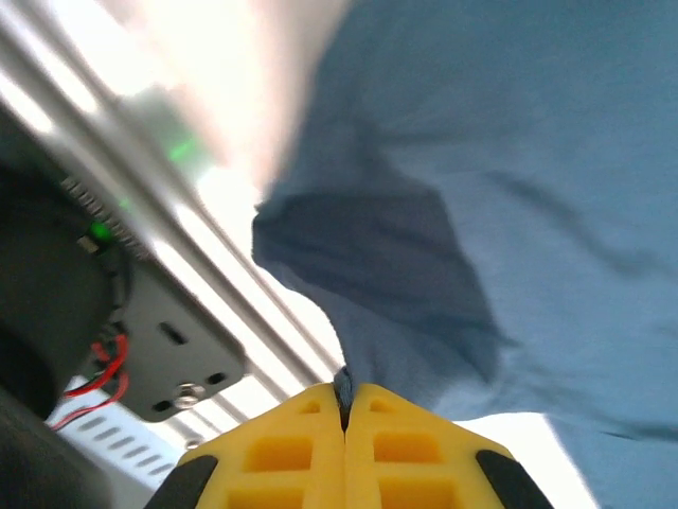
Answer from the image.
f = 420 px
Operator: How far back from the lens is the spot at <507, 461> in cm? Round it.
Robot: 6 centimeters.
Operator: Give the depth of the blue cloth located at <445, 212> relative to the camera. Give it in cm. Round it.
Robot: 19 centimeters.
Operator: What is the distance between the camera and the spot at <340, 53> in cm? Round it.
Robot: Depth: 15 centimeters.
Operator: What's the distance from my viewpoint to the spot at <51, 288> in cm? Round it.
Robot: Maybe 13 centimeters.
